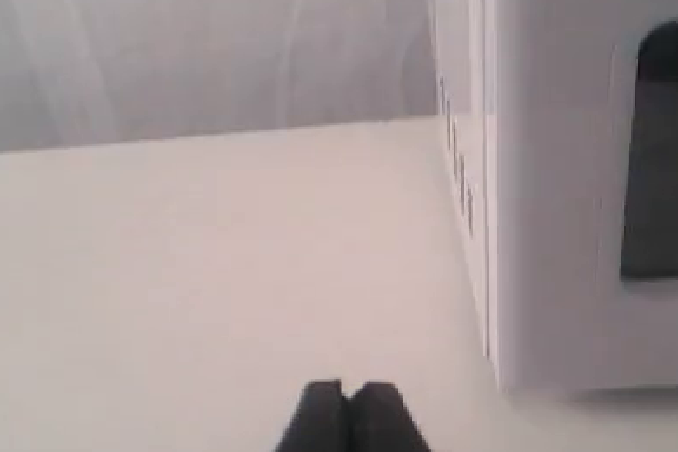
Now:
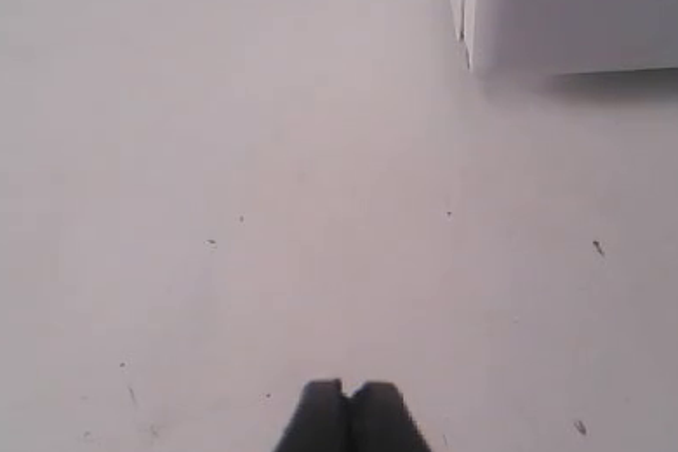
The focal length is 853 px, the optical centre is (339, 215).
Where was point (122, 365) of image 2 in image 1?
out of view
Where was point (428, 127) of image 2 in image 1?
[463, 437]
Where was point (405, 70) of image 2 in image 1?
[440, 378]
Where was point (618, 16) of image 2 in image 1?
[623, 346]
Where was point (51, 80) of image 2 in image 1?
[128, 391]
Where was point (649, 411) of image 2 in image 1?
out of view
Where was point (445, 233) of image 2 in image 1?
out of view
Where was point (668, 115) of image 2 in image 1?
out of view
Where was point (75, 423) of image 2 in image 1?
out of view
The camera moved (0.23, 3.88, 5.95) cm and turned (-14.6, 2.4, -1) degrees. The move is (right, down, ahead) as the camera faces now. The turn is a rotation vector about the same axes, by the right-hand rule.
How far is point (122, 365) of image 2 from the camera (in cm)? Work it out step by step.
Match in image 1: out of view, so can't triangulate
Depth ~ 29.3 cm
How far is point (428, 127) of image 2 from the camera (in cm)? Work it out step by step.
Match in image 1: (463, 437)
Lens distortion: small
Corrected for the turn = (463, 437) rotated by (14.6, -2.4, 1) degrees = (421, 216)
Shift in y = 216 - 127 = 89 px
Pixels from centre = 216 - 215 = 1 px
Depth = (focal length * move down - pixels from centre * move ahead) / shift = (853 * 3.88 - 1 * 5.95) / 89 = (3309.64 - 5.95) / 89 = 3303.69 / 89 = 37.1 cm
